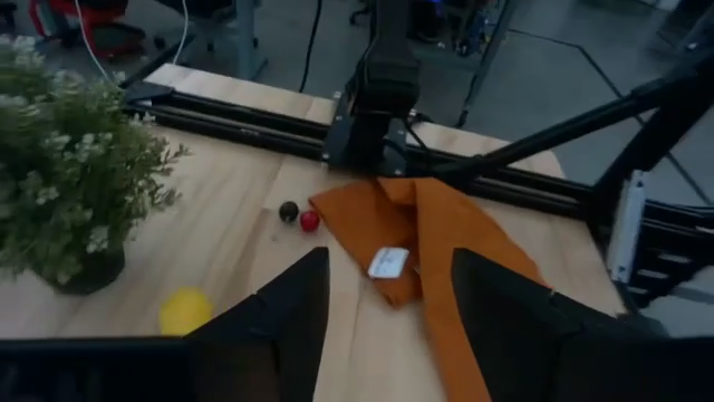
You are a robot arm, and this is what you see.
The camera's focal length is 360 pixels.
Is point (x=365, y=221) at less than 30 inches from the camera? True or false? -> true
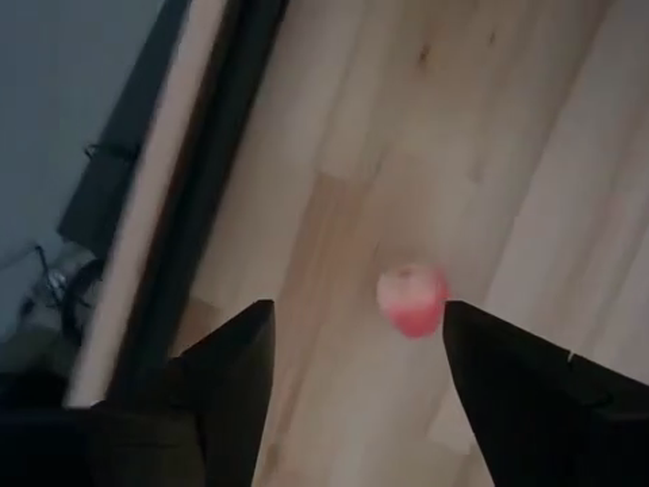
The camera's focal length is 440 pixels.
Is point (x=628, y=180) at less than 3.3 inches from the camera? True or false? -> false
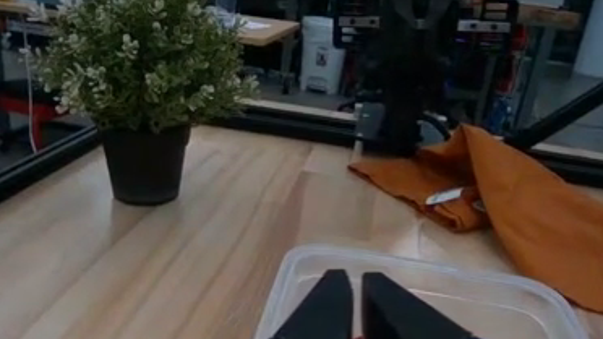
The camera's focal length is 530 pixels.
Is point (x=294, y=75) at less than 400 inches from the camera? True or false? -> true
